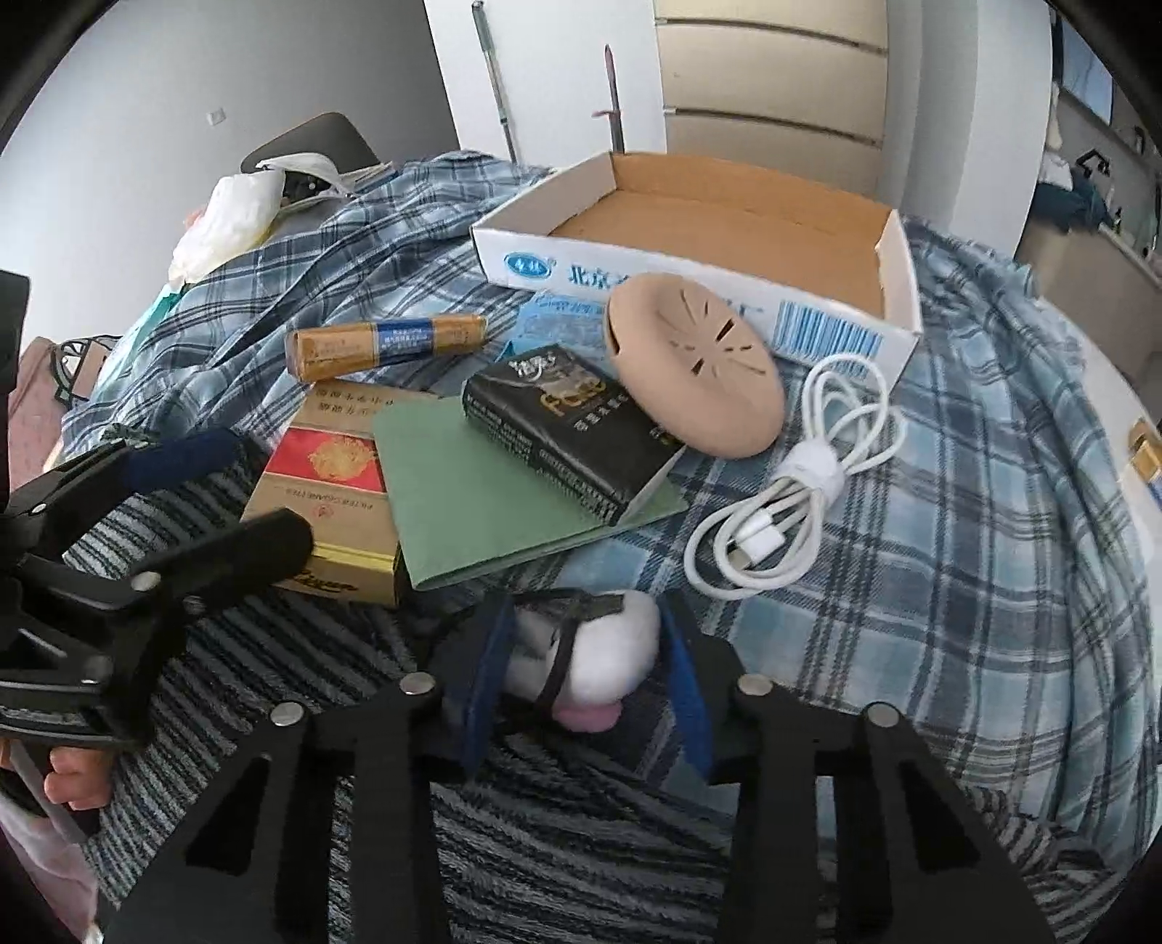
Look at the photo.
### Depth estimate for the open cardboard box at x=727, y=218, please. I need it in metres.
About 0.282 metres from the camera.

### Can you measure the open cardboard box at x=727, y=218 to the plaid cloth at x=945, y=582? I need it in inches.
approx 11.3 inches

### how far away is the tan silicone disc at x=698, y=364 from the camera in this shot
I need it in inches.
Depth: 5.8 inches.

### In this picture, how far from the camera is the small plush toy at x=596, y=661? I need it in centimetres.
Looks like 9.8 centimetres.

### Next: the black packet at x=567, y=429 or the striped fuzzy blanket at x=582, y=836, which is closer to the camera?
The striped fuzzy blanket, it seems.

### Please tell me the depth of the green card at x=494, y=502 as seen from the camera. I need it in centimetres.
Around 13.4 centimetres.

